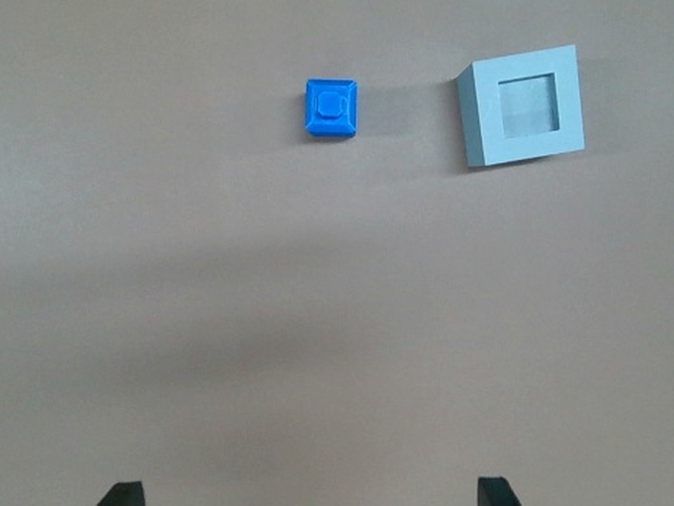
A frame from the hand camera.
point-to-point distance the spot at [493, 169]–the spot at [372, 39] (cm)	17.9
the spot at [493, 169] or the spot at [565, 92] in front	spot at [565, 92]
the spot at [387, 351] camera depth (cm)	60.3
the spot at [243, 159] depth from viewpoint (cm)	58.8
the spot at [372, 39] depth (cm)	57.1
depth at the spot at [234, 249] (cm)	59.8
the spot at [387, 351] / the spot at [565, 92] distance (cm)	30.9
